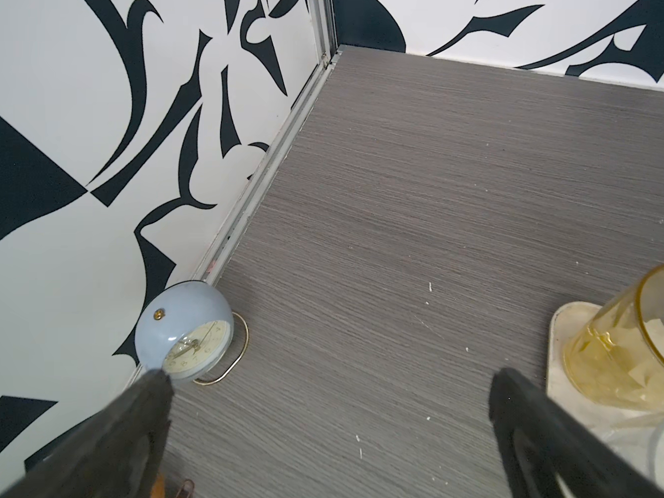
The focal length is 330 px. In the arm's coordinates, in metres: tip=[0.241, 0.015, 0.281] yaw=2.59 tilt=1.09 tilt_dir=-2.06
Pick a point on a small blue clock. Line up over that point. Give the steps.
Small blue clock: pixel (184, 345)
Where the gripper would land: (354, 437)
Gap right in the image ≈ -0.148 m
Gap up in the image ≈ 0.064 m
Image right, in the arm's axes = (cos(yaw), sin(yaw)) = (cos(2.59), sin(2.59)) = (-0.852, 0.524)
Image up, in the arm's axes = (-sin(yaw), cos(yaw)) = (-0.524, -0.852)
Move = gap right * image right + gap up * image up = -0.148 * (-0.852, 0.524) + 0.064 * (-0.524, -0.852) = (0.093, -0.132) m
Goal = tip + move = (0.241, 0.015) + (0.093, -0.132) = (0.334, -0.117) m
Length of the move = sqrt(0.093^2 + (-0.132)^2) = 0.161 m
Lined up already (within 0.02 m)? 0.161 >= 0.02, so no
